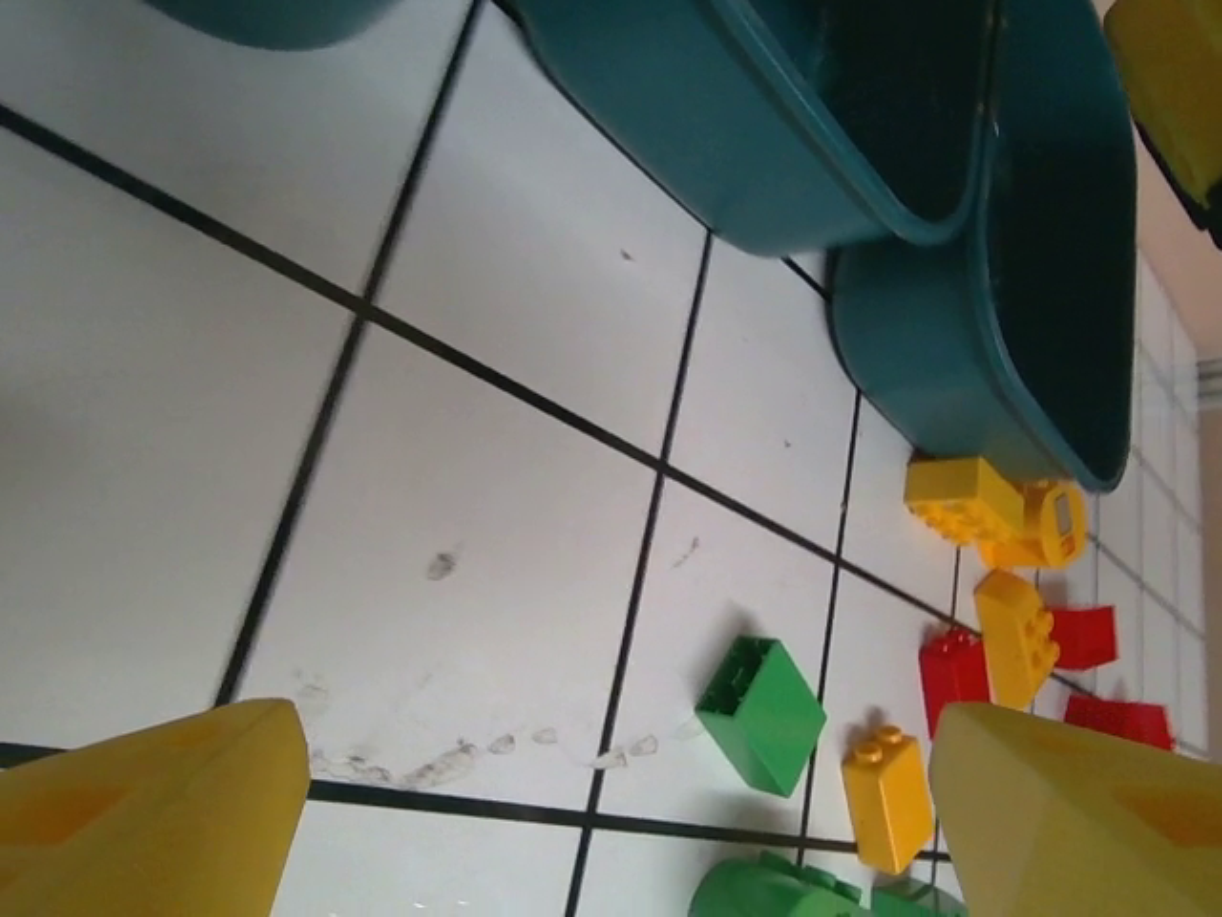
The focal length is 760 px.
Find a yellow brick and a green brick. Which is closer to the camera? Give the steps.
Yellow brick: at (1016, 621), depth ≈ 35.5 cm
Green brick: at (760, 715), depth ≈ 22.6 cm
Comparison: 22.6 < 35.5
Answer: green brick
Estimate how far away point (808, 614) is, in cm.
27.2
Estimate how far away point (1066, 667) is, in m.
0.397
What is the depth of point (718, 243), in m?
0.258
